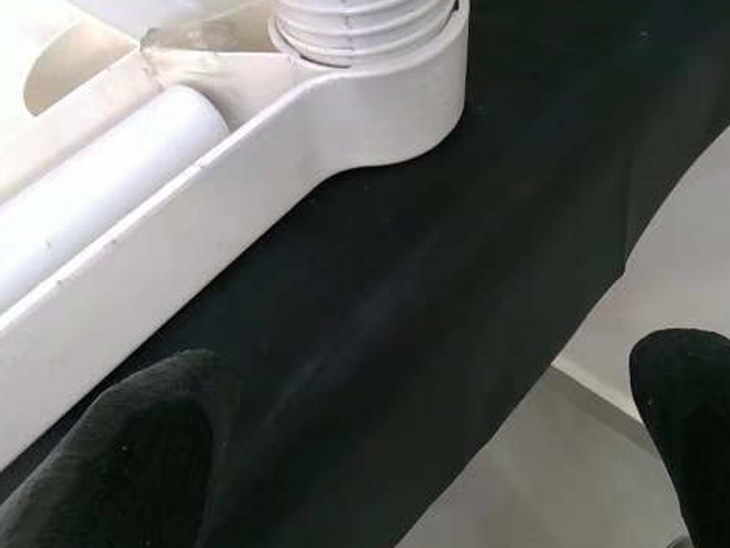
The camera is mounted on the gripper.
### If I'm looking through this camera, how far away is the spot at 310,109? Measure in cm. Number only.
20.6

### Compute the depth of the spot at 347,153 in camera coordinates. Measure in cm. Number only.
23.0

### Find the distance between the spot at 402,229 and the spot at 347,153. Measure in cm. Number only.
3.4

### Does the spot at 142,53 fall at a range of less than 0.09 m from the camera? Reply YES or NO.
NO.

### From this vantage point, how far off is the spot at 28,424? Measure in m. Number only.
0.178

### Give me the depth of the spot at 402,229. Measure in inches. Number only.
8.8

